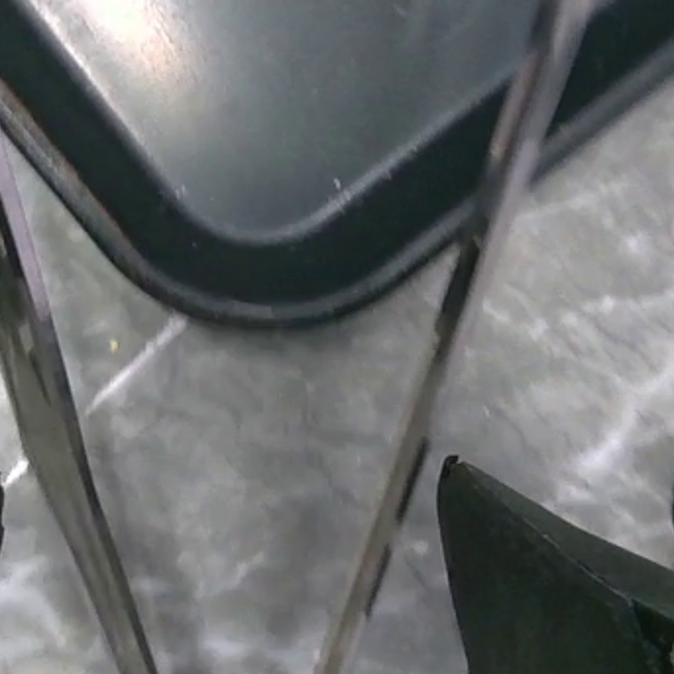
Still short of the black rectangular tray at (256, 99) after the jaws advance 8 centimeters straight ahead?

No.

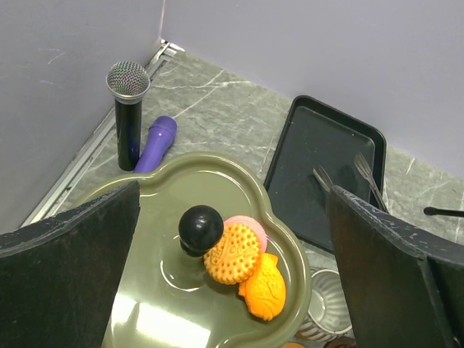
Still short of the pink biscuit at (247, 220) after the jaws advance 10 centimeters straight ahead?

No.

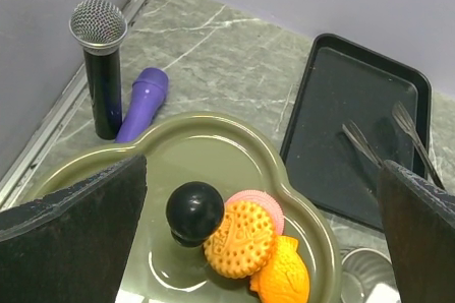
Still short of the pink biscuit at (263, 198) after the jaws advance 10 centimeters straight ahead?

No.

